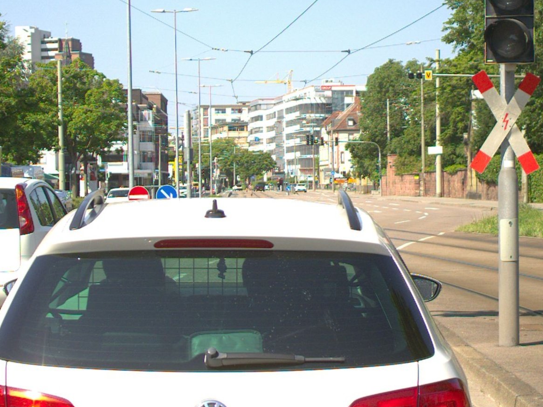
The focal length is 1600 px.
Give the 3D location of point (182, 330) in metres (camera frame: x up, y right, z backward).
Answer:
(-0.35, -0.25, -4.48)

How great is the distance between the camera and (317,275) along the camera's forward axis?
4495 millimetres

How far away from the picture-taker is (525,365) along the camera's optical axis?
1161 cm

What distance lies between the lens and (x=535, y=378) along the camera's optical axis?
10.9m

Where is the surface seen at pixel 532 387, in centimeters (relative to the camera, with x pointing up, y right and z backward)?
(-119, 170, -1046)

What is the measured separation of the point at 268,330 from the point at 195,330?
0.22 meters

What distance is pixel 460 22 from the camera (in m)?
59.7

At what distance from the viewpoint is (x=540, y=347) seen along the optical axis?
13010mm

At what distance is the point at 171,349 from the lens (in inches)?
173

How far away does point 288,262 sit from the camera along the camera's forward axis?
467 cm

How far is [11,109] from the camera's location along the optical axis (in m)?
73.7

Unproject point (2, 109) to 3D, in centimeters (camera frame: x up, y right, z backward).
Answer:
(430, -1247, -7387)

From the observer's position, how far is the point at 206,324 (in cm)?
450

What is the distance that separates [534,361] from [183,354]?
7865mm
